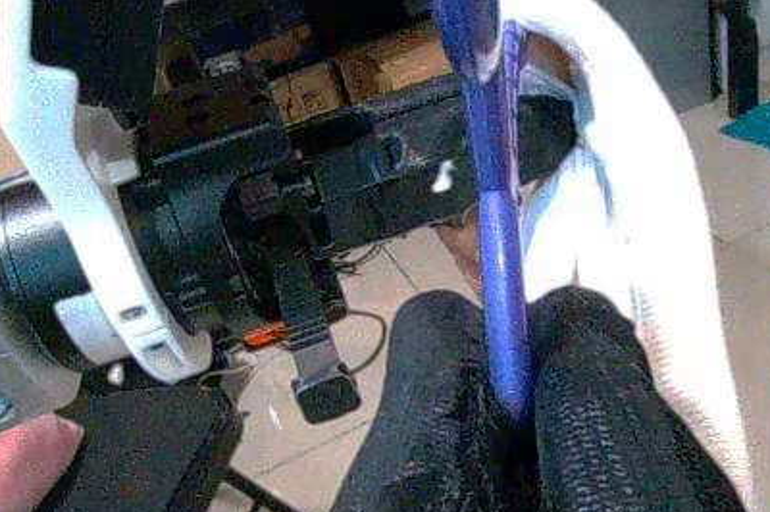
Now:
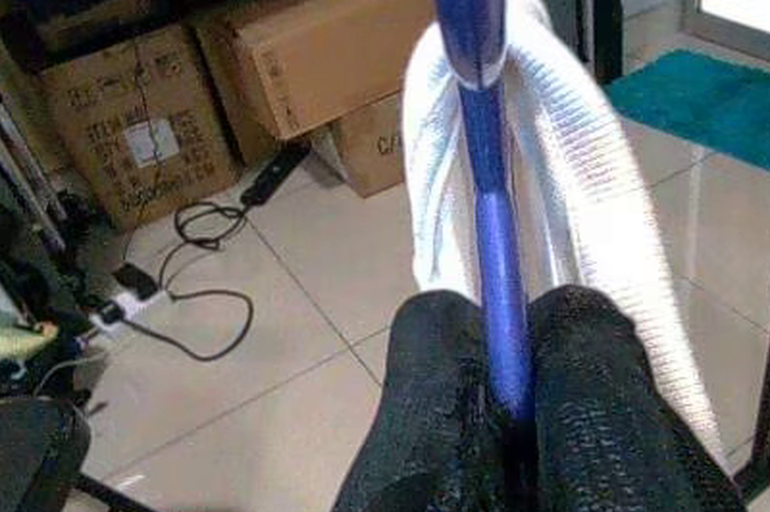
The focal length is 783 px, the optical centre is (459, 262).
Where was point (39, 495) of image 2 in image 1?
[197, 475]
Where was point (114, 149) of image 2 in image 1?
hidden
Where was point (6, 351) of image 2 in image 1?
hidden
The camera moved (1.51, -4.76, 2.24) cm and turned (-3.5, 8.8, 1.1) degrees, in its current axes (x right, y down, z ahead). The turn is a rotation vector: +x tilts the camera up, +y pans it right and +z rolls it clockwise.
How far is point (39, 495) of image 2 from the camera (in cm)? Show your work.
Same point in image 1: (197, 475)
Lens distortion: small
Corrected for the turn = (197, 475) rotated by (3.5, -8.8, -1.1) degrees = (64, 443)
Shift in y = 443 − 495 = -52 px
Pixels from centre = 443 − 262 = 181 px
Depth = (focal length × move down − pixels from centre × move ahead) ÷ shift = (783 × (-4.76) − 181 × 2.24) ÷ (-52) = (-3727.08 − 405.44) ÷ (-52) = -4132.52 ÷ (-52) = 79.5 cm
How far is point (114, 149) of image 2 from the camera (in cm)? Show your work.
Same point in image 1: hidden, so can't triangulate
Depth by eye ≈ 167.1 cm
